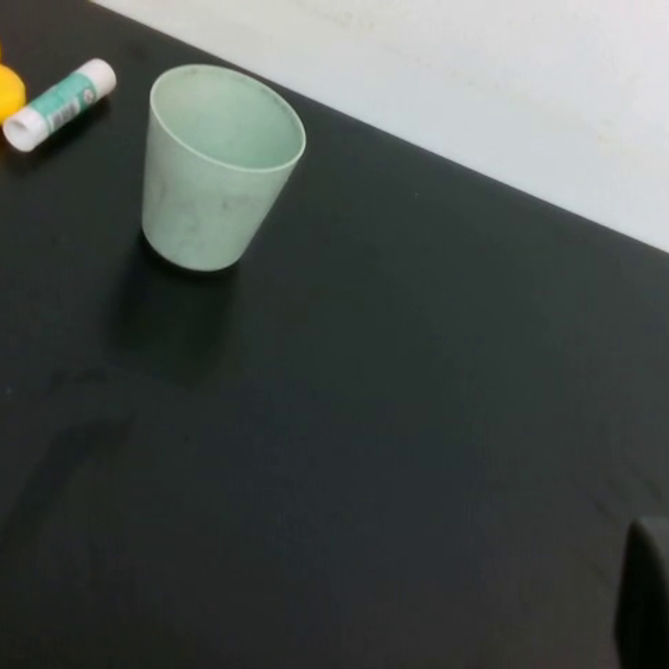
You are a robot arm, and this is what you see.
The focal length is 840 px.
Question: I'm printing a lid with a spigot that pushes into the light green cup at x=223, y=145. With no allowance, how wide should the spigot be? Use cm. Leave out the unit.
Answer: 7.6

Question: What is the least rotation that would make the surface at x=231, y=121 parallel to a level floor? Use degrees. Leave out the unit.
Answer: 69

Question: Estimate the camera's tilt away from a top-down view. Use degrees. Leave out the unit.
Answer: 45

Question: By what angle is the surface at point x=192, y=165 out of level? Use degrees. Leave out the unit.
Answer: 83

